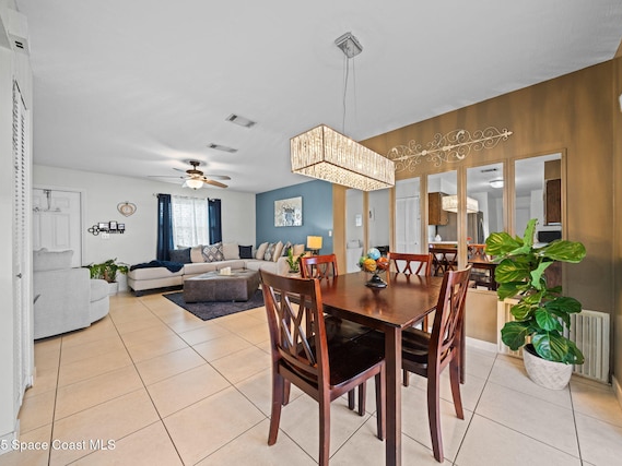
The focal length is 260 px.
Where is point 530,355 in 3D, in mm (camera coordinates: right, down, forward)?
(1705, 947, 1946)

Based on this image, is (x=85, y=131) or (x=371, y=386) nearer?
(x=371, y=386)

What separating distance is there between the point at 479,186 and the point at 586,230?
92 centimetres

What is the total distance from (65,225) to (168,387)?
4911 millimetres

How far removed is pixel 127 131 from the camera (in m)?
3.31

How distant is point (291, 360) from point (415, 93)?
2.51 meters

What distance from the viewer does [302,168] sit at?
1.97m

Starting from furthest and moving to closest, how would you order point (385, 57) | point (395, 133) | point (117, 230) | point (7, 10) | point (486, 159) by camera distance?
point (117, 230)
point (395, 133)
point (486, 159)
point (385, 57)
point (7, 10)

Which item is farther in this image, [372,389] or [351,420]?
[372,389]

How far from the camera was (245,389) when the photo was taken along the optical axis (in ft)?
6.33

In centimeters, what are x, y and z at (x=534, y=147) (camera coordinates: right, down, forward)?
(203, -78, 228)

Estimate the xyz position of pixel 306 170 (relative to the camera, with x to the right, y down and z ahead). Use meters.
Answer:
(-0.03, -0.49, 2.03)

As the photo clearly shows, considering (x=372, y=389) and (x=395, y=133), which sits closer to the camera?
(x=372, y=389)

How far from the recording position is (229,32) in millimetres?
1700

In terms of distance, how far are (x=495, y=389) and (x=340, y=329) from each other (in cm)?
129

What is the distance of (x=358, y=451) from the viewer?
135 centimetres

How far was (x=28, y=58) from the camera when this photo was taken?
6.39ft

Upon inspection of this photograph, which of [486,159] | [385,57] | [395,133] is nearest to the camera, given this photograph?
[385,57]

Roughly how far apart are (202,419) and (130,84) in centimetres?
273

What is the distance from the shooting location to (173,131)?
3.30 m

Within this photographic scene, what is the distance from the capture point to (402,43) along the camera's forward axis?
1765 mm

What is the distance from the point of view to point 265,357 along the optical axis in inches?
94.8

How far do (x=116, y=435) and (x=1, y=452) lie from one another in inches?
20.2
